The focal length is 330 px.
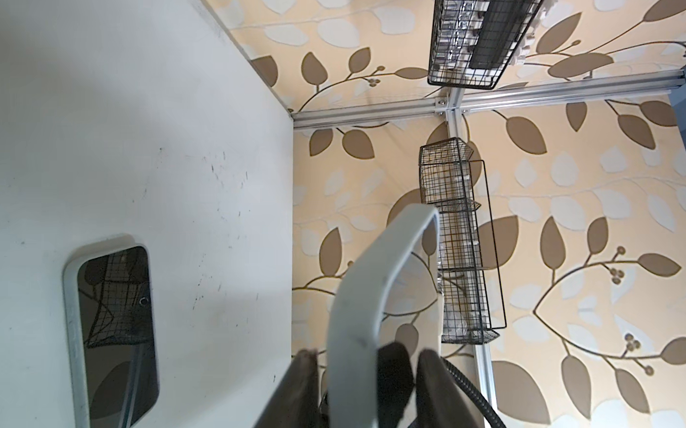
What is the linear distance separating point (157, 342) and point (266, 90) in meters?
0.460

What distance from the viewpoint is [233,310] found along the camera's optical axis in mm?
510

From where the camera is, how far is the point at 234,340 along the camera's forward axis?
511mm

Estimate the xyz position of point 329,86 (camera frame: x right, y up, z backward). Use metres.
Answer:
(-0.028, 0.278, -0.731)

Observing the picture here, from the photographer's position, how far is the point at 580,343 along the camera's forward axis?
0.671 meters

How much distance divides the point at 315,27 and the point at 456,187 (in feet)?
1.419

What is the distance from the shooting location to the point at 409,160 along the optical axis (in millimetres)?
813

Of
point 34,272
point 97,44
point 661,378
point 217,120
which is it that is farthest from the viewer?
point 661,378

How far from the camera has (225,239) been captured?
1.621 ft

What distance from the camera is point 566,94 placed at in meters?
0.735

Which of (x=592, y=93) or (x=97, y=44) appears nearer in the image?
(x=97, y=44)

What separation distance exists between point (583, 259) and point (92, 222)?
848 mm

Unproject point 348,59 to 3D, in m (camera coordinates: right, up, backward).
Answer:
(0.013, 0.296, -0.639)

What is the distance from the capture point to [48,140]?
0.261m

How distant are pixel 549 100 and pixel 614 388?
1.970 feet

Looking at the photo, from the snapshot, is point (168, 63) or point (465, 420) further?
point (168, 63)

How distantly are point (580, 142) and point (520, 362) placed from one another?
1.623 ft

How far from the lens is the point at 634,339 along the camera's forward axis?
65.3 centimetres

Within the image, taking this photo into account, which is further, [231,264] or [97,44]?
[231,264]

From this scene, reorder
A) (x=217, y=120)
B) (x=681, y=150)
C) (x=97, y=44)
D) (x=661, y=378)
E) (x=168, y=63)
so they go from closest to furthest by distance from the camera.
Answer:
(x=97, y=44) < (x=168, y=63) < (x=217, y=120) < (x=661, y=378) < (x=681, y=150)

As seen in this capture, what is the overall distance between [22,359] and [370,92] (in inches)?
27.34

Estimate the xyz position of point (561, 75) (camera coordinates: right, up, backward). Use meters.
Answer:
(0.512, 0.304, -0.700)

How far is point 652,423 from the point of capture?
62.8cm
